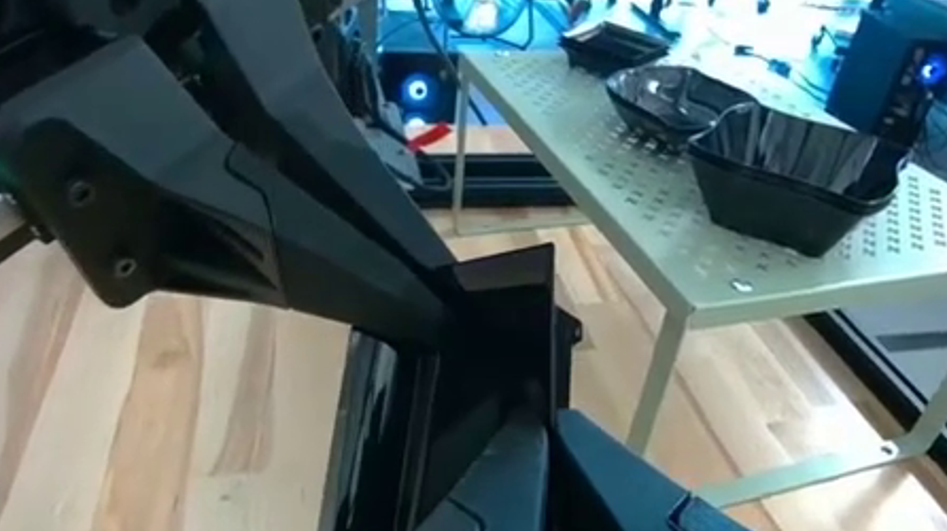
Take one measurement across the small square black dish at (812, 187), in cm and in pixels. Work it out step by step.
Actual size ≈ 8.5 cm
Edges: (689, 145), (880, 209)
Size in pixels = √((880 − 689)² + (209 − 145)²) = 201 px
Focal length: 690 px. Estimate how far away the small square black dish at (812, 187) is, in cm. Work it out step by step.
Distance = focal length × actual size ÷ size in pixels = 690 × 8.5 ÷ 201 = 29.2 cm
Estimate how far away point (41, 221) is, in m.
0.13
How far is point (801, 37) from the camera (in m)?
4.40
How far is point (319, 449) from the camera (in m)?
0.40
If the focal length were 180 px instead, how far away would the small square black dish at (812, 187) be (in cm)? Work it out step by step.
Distance = focal length × actual size ÷ size in pixels = 180 × 8.5 ÷ 201 = 7.6 cm
